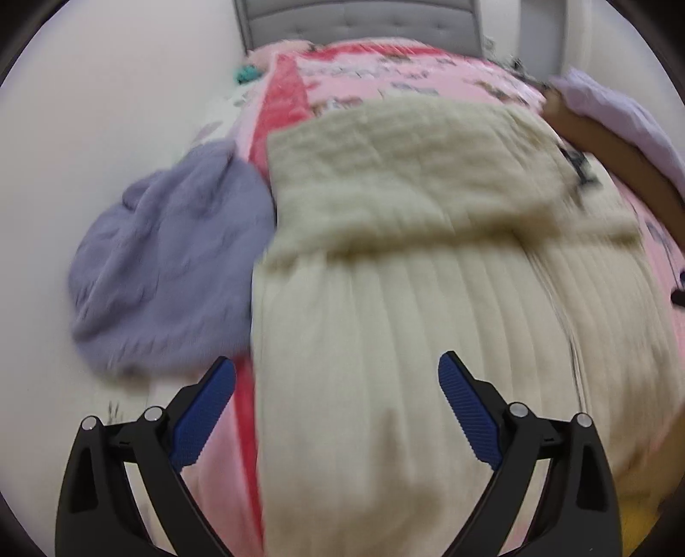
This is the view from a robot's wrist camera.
Q: What distance is the surface at (118, 327) from the camera at?
A) 112mm
B) 201mm
A: B
Q: The surface at (446, 96) nearer to the lens than the surface at (253, 245)?
A) No
B) Yes
A: A
Q: Depth-wise, the surface at (382, 109) or the surface at (420, 258): which comes first?
A) the surface at (420, 258)
B) the surface at (382, 109)
A: A
Q: Determine whether the surface at (427, 120) is positioned at a distance of less than 100mm from the camera.
A) Yes
B) No
A: B
Q: distance from camera to the surface at (277, 203)?
A) 180mm
B) 258mm
A: B
